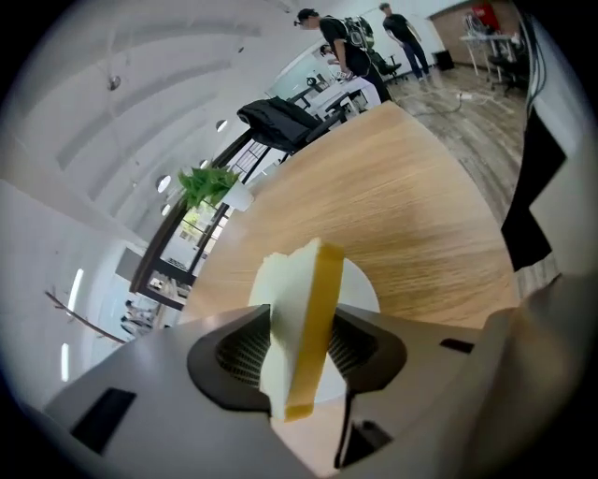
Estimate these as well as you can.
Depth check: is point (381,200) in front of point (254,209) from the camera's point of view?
Yes
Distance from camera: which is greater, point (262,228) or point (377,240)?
Point (262,228)
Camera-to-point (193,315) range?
14.9 inches
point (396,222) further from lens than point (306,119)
No
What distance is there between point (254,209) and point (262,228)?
6.3 inches
